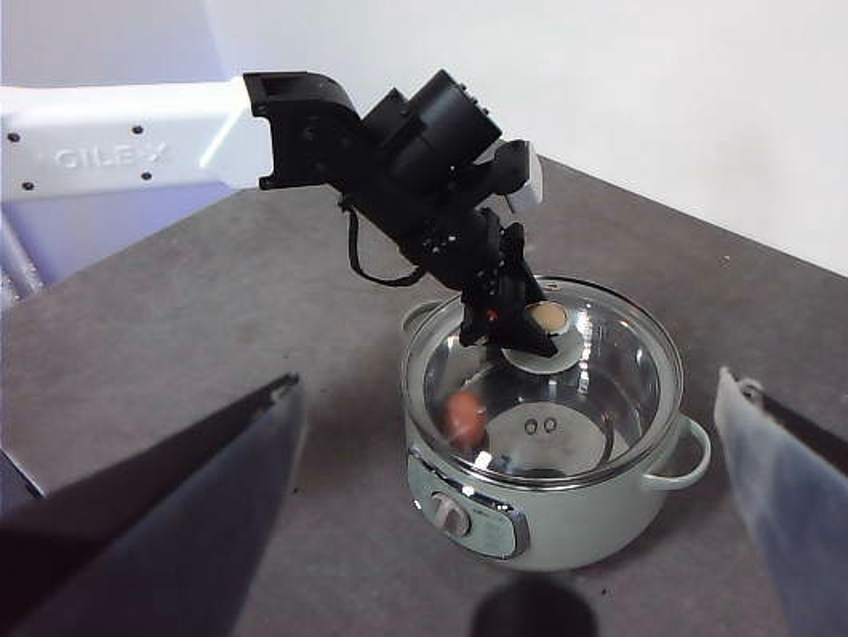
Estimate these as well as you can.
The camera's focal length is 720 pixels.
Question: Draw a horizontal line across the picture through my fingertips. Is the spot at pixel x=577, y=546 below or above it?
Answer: The spot at pixel x=577, y=546 appears below the fingertips in the picture.

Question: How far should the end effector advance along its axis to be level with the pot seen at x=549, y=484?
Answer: 12.6 in forward.

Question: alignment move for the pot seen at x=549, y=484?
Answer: The offset is 0.8 in right and 11.0 in down.

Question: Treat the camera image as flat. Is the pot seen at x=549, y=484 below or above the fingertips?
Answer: The pot seen at x=549, y=484 appears below the fingertips in the camera image.

